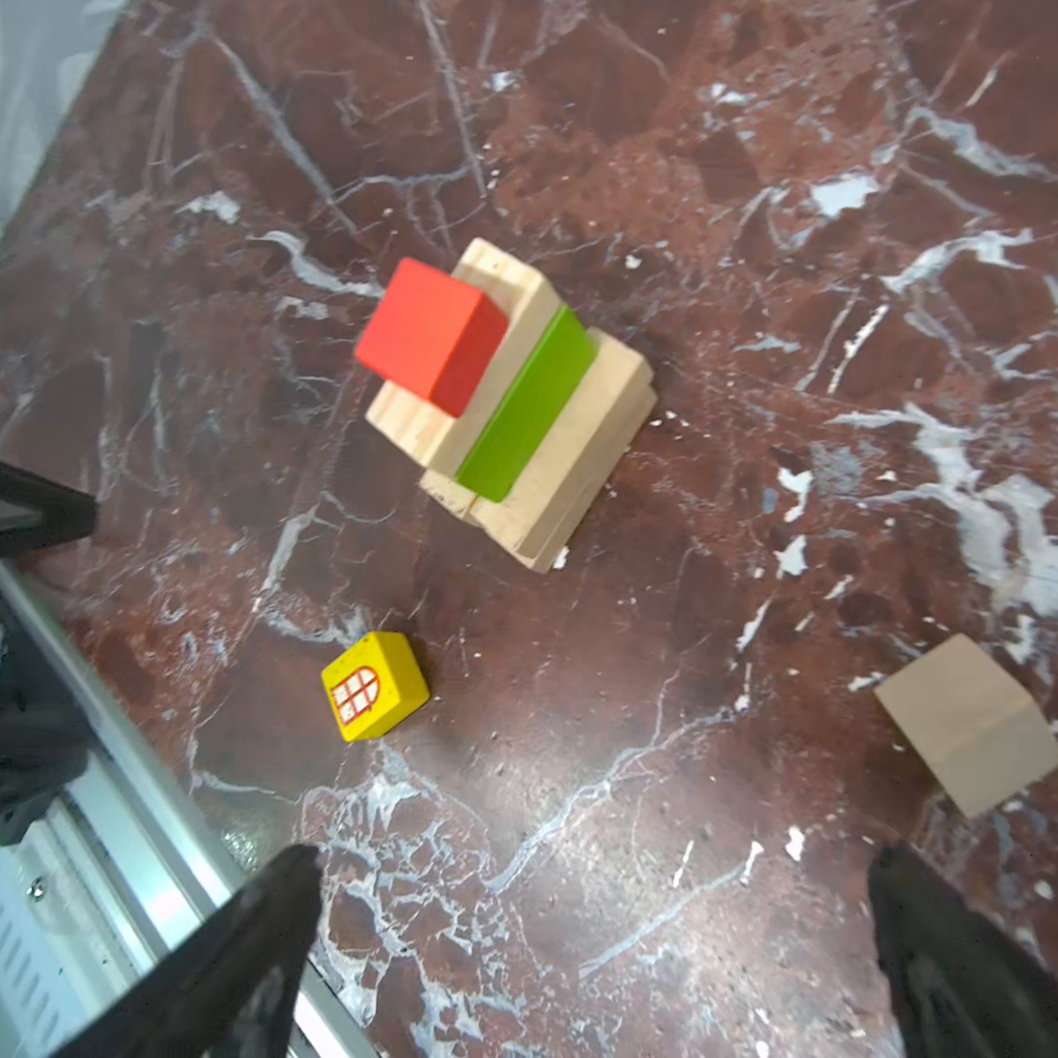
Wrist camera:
Q1. If I drag the green bar straight toward the pale block at pixel [972, 721], which way does it move in the image, left or right?
A1. right

Q2. To make the pale block at pixel [972, 721]'s bounding box enclose the yellow cube at pixel [372, 681] as well, do you extend it on the right or left side?
A2. left

Q3. If x increases rightward in the image, is the image x of the green bar minus the image x of the yellow cube at pixel [372, 681] negative or positive?
A3. positive

Q4. If the true camera distance of the yellow cube at pixel [372, 681] were mistakenly recorded as the distance of the red cube at pixel [430, 339], would the recorded value for the red cube at pixel [430, 339] be too high or too low?
A4. too high

Q5. Moving at the same steady speed straight from the camera, which could the gripper reach last, the red cube at pixel [430, 339] or the yellow cube at pixel [372, 681]?
A5. the yellow cube

